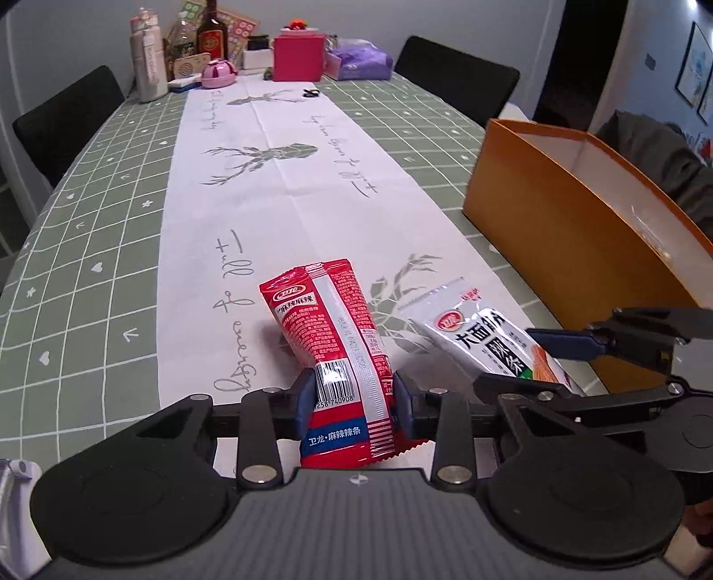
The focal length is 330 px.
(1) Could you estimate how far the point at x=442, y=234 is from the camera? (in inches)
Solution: Depth: 12.7 inches.
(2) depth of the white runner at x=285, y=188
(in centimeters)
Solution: I'd estimate 35.0 centimeters.
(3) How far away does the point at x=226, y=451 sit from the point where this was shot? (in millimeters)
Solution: Close to 173 millimeters.
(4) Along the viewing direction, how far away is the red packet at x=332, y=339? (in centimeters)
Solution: Depth: 16.0 centimeters.
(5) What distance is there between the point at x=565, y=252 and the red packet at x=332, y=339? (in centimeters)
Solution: Best guess: 21.0 centimeters.
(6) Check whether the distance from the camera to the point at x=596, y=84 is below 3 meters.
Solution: Yes.
